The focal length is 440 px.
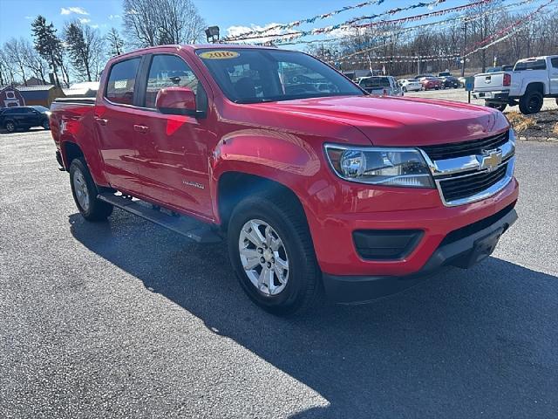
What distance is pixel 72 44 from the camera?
74500mm

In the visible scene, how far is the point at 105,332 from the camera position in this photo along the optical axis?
3104mm

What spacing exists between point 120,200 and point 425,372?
12.1 ft

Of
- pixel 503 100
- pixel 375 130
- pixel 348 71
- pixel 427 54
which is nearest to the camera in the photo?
pixel 375 130

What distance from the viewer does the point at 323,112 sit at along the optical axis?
2805mm

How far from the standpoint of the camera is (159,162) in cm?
390

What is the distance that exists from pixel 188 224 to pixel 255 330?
1354 mm

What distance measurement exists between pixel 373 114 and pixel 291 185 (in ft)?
2.18

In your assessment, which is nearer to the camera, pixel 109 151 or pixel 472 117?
pixel 472 117

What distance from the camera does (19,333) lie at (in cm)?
313

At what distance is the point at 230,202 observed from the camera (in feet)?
11.1

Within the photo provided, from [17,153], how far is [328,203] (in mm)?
15455

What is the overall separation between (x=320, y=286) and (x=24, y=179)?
858 centimetres

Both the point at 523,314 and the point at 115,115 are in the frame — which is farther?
the point at 115,115

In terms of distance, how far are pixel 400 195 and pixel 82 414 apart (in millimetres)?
2055

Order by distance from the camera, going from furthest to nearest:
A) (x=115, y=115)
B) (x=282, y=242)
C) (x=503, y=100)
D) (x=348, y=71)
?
(x=348, y=71) → (x=503, y=100) → (x=115, y=115) → (x=282, y=242)

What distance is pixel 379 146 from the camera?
7.95 ft

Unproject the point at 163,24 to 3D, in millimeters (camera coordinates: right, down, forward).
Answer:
(-13694, -21859, 52375)

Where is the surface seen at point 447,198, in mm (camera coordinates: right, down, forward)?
(966, -62, 2529)

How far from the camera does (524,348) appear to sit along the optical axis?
2664mm

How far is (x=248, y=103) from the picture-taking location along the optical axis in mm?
3230

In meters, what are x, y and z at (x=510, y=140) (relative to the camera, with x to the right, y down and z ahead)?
(1.69, -0.50, 3.22)

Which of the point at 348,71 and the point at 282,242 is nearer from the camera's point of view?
the point at 282,242
